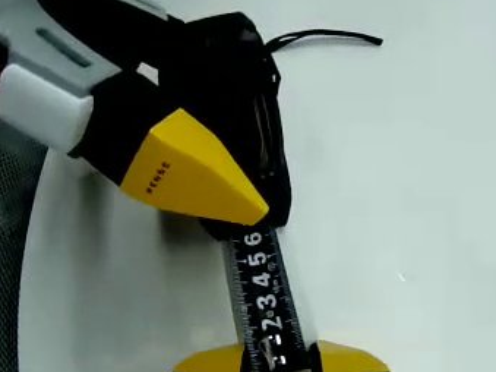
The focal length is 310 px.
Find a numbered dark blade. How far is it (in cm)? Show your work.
Location: (264, 303)
Edges: (234, 310), (291, 295)
Apparent span = √((291 - 234)² + (310 - 295)²) = 59 px
Physical span ≈ 2.4 cm
Depth = focal length · physical span / apparent span = 310 · 2.4 / 59 = 12.6 cm
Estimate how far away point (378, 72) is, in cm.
22.1
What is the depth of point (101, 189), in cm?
17.4
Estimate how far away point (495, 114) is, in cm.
19.8
